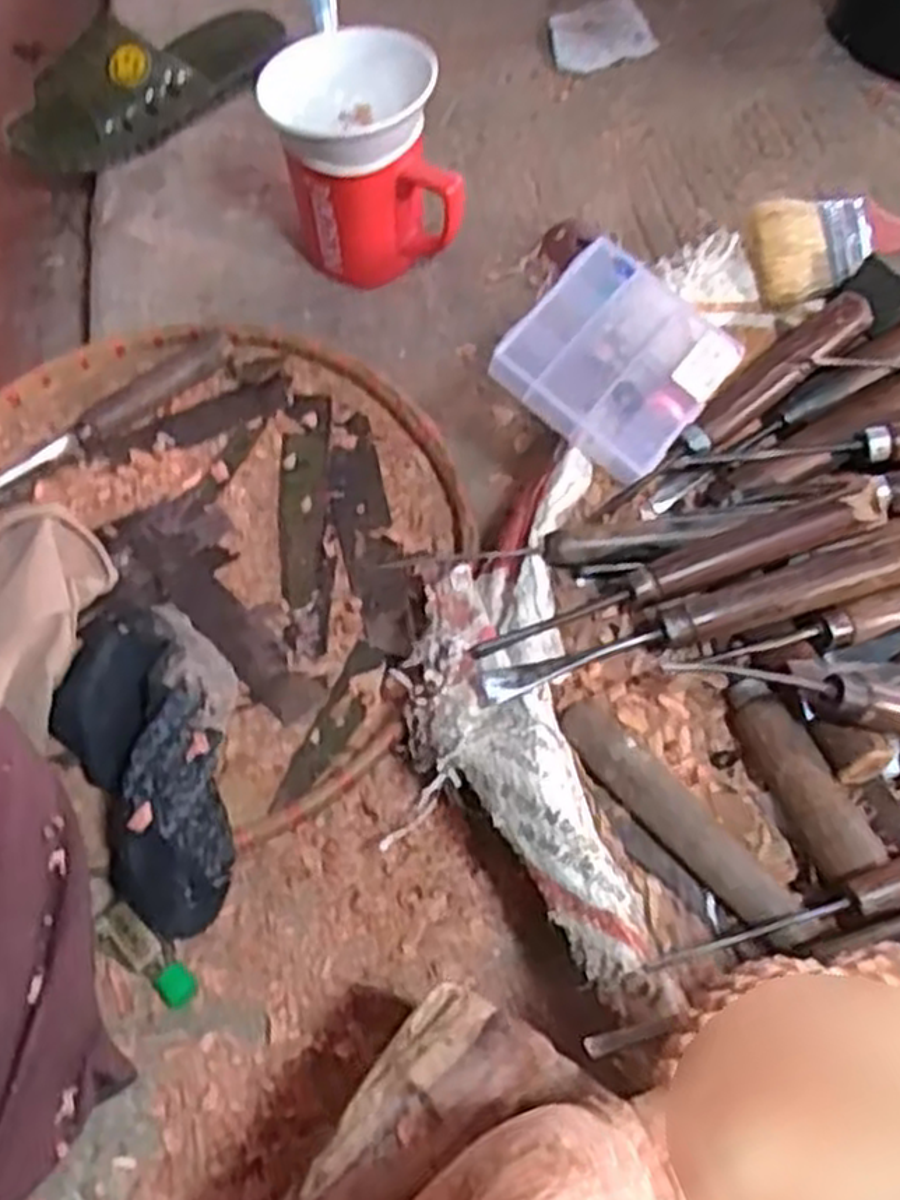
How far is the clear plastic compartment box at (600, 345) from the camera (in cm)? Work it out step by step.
Edge pixels: (537, 301), (691, 423)
Real size ≈ 8.8 cm
Apparent size = √((691 − 537)² + (423 − 301)²) = 196 px
Focal length ≈ 1030 px
Distance from the camera = focal length × real size ÷ apparent size = 1030 × 8.8 ÷ 196 = 46.2 cm
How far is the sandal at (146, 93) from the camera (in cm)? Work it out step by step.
Edge pixels: (28, 165), (268, 12)
Real size ≈ 20.4 cm
Apparent size = √((268 − 28)² + (165 − 12)²) = 285 px
Distance from the camera = focal length × real size ÷ apparent size = 1030 × 20.4 ÷ 285 = 73.7 cm
